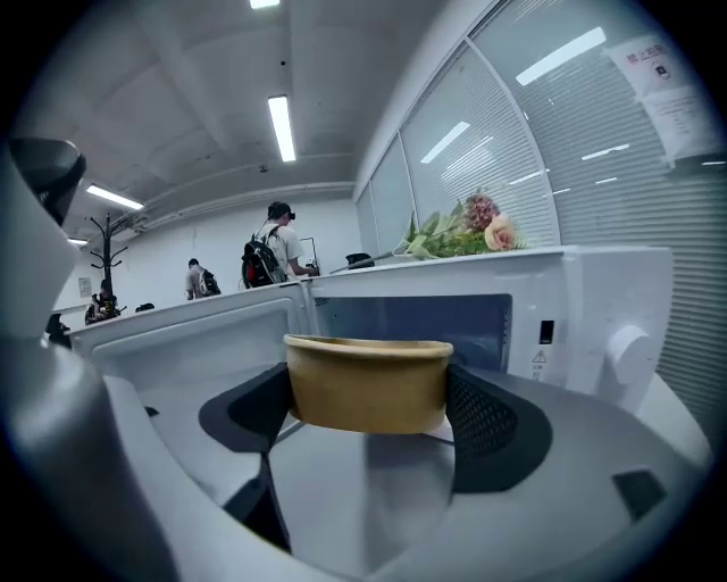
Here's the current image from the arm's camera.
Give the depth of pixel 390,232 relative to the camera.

~242 cm

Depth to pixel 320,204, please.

~396 cm

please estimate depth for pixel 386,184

~217 cm

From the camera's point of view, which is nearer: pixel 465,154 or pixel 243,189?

Pixel 465,154

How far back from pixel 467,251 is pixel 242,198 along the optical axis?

~283 cm

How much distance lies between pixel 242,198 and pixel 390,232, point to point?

~336 cm

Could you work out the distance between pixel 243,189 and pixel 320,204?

~195 cm

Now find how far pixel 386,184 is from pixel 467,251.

~236 cm

